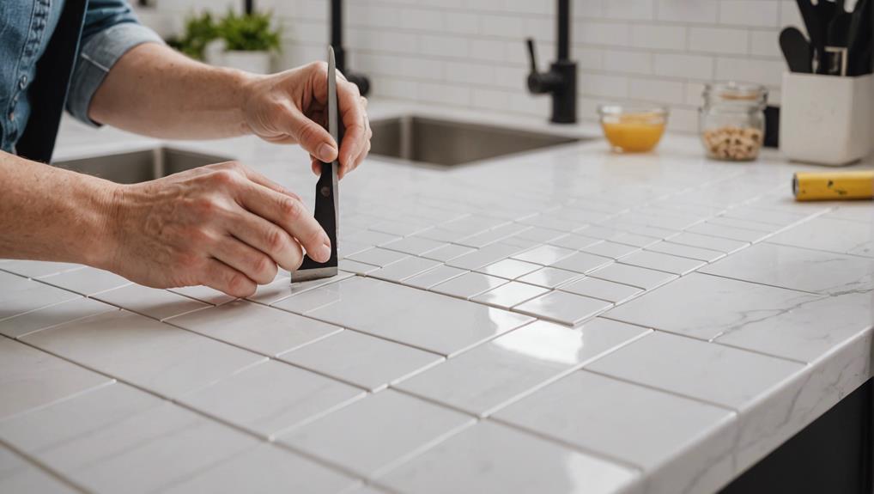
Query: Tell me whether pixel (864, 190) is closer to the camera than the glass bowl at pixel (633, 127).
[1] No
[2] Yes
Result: [2] Yes
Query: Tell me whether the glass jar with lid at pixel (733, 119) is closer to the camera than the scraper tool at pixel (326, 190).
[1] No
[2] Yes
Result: [1] No
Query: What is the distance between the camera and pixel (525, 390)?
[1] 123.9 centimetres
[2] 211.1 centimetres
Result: [1] 123.9 centimetres
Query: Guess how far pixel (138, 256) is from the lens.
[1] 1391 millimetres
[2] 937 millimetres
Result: [1] 1391 millimetres
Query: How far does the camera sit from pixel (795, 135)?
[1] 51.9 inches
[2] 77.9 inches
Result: [2] 77.9 inches
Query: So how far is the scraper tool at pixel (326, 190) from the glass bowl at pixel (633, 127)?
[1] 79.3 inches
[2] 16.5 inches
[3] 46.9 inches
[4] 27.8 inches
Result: [4] 27.8 inches
